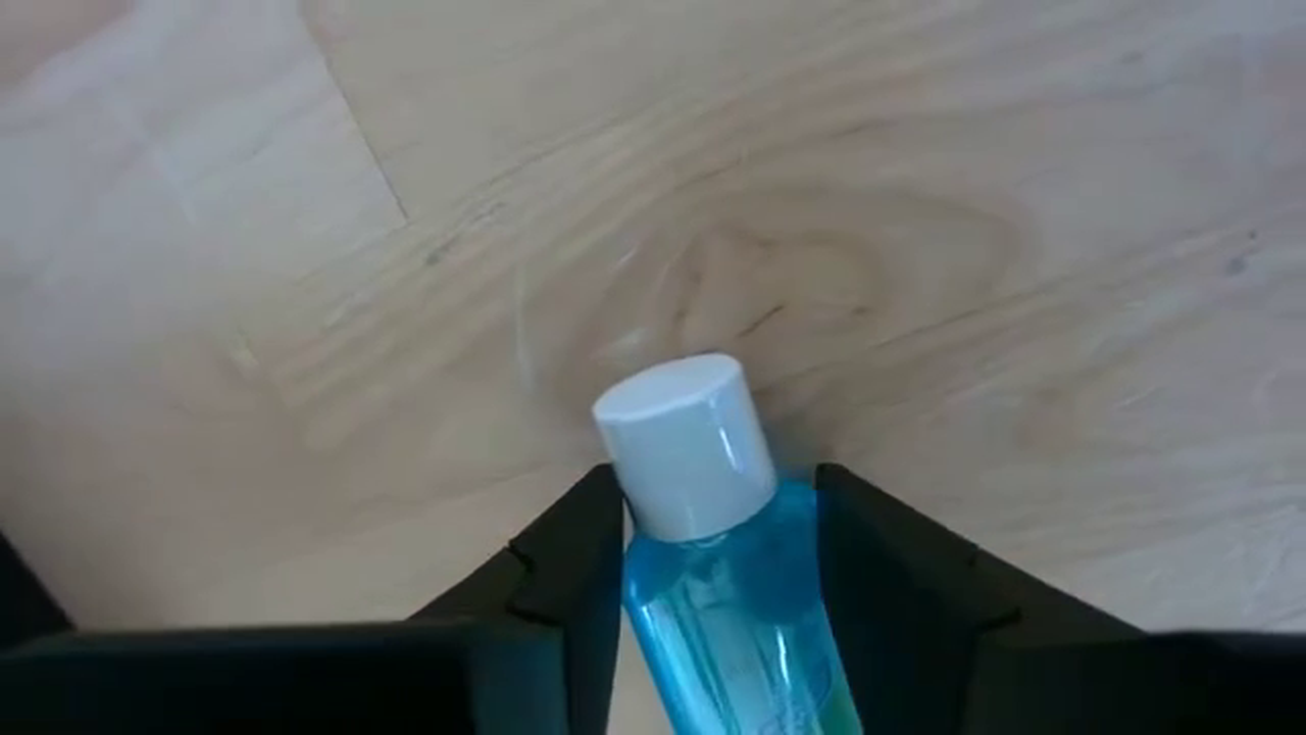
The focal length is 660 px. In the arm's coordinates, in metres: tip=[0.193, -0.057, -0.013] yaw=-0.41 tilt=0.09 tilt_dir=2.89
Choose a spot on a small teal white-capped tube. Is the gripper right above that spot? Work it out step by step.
Small teal white-capped tube: pixel (694, 513)
Spot straight below the gripper: (719, 489)
Error right in the picture ≈ -0.003 m
Error up in the picture ≈ 0.004 m
Picture right, in the arm's axes = (cos(yaw), sin(yaw)) = (cos(-0.41), sin(-0.41)) = (0.917, -0.399)
Picture up, in the arm's axes = (-sin(yaw), cos(yaw)) = (0.399, 0.917)
Move = error right × picture right + error up × picture up = -0.003 × (0.917, -0.399) + 0.004 × (0.399, 0.917) = (-0.001, 0.005) m
Goal = tip + move = (0.193, -0.057) + (-0.001, 0.005) = (0.192, -0.052) m
Distance to move = √((-0.001)² + 0.005²) = 0.005 m
Lined up (within 0.02 m)? 0.005 < 0.02, so yes
